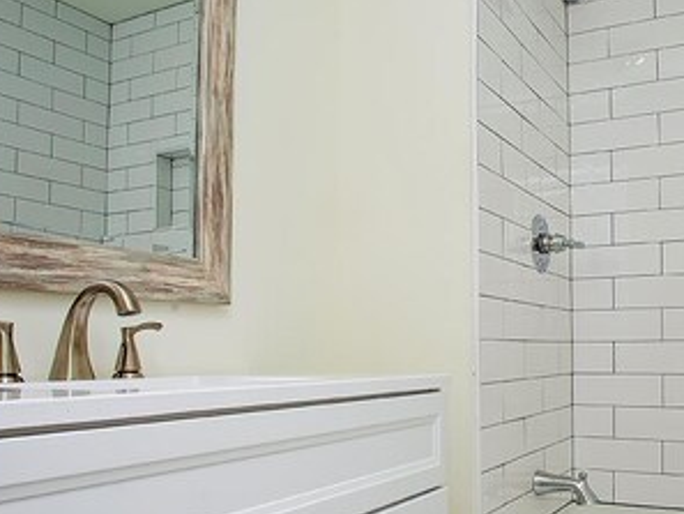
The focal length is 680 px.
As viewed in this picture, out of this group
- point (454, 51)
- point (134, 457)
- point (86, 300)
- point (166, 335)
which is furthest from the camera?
point (454, 51)

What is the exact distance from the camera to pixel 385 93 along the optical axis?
1.89 m

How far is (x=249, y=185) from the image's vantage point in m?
1.67

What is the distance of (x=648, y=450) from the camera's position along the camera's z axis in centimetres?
199

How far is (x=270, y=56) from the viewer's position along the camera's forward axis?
1.77 m

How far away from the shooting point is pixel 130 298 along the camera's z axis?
110 centimetres

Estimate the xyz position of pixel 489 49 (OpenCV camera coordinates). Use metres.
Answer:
(0.40, -0.54, 1.80)

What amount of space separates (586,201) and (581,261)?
8.1 inches

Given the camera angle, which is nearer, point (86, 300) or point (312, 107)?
point (86, 300)

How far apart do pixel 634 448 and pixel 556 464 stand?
0.27m

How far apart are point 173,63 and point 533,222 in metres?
1.03

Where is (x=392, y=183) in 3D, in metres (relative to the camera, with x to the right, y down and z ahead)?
(0.15, -0.19, 1.83)

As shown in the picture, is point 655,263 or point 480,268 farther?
point 655,263

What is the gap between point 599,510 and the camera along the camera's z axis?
2011mm

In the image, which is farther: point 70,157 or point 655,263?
point 655,263

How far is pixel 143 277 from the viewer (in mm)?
1402

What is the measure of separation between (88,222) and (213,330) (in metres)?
0.35

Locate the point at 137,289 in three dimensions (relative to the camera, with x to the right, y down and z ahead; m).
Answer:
(-0.37, 0.07, 1.39)

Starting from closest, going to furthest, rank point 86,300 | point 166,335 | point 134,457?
point 134,457 < point 86,300 < point 166,335

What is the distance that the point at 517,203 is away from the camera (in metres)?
1.87

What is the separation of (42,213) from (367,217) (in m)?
0.82

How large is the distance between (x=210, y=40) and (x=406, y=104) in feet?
1.68

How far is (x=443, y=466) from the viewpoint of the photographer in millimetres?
1305
